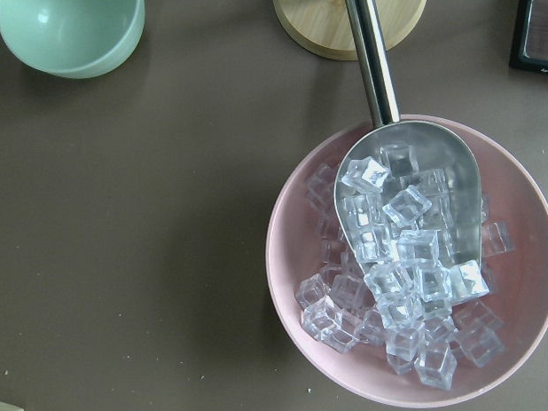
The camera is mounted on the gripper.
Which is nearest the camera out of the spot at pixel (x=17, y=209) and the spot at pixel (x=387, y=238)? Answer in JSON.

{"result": "spot at pixel (x=387, y=238)"}

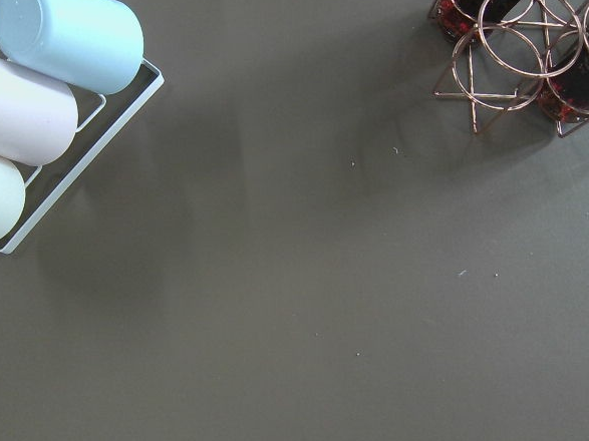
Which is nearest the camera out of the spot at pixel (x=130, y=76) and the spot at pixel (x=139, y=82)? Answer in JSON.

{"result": "spot at pixel (x=130, y=76)"}

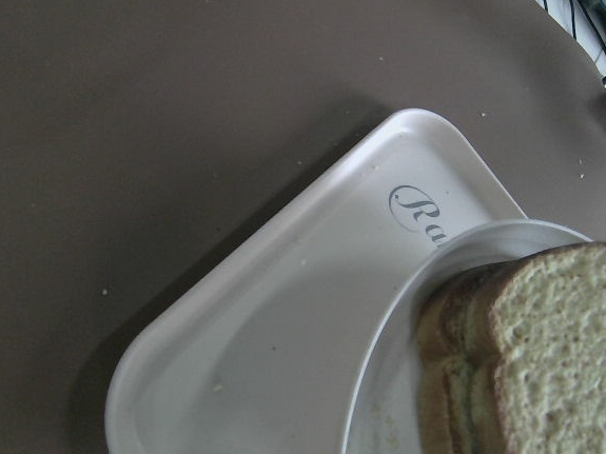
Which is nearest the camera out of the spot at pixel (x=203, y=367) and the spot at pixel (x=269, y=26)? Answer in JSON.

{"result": "spot at pixel (x=203, y=367)"}

